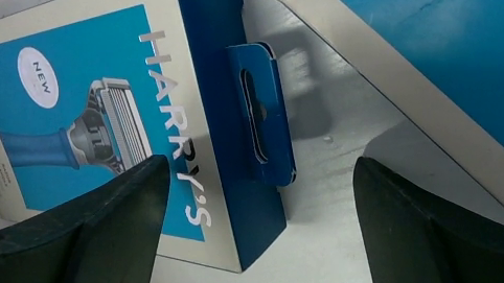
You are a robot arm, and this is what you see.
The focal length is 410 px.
end effector lateral offset to the blue-and-white razor box located at (134, 67) (centimetres; positive means right) ... -4.3
TCP approach offset of the blue-and-white razor box located at (134, 67) (centimetres) ... 2.4
